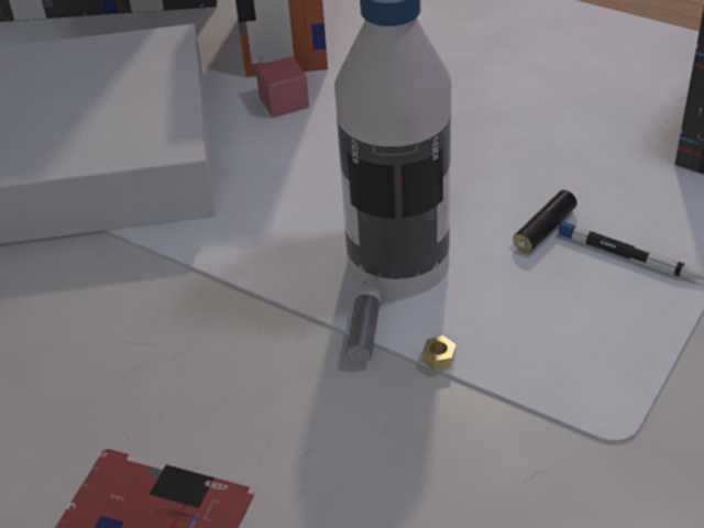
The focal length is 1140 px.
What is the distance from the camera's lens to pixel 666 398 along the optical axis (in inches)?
23.48

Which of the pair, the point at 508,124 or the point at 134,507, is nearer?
the point at 134,507

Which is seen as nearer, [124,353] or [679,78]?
[124,353]

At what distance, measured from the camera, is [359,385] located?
61.3cm

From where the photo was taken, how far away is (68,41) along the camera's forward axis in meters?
0.792

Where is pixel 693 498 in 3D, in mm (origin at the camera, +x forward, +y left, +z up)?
(551, -165, -114)

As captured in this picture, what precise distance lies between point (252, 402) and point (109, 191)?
17.2 centimetres

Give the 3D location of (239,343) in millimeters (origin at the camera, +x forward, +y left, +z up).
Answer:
(640, 63, -45)

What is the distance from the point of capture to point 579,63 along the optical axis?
82.0cm

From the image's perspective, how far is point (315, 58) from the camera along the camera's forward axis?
0.822 metres

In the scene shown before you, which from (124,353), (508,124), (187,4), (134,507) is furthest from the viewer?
(187,4)

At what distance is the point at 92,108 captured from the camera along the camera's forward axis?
73.2 cm

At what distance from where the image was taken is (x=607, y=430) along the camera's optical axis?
0.581 m

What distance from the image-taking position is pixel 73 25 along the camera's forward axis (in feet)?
2.927

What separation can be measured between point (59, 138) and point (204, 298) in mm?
144

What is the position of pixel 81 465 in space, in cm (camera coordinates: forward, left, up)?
(58.4, 13.8, -10.3)

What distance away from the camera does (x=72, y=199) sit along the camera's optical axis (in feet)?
2.271

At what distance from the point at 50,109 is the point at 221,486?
0.297m

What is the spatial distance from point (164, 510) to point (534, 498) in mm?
181

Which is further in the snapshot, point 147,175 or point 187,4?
point 187,4

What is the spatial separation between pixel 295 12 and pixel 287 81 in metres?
0.055

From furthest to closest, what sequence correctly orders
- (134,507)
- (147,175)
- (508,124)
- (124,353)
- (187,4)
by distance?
1. (187,4)
2. (508,124)
3. (147,175)
4. (124,353)
5. (134,507)

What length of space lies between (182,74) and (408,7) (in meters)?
0.251
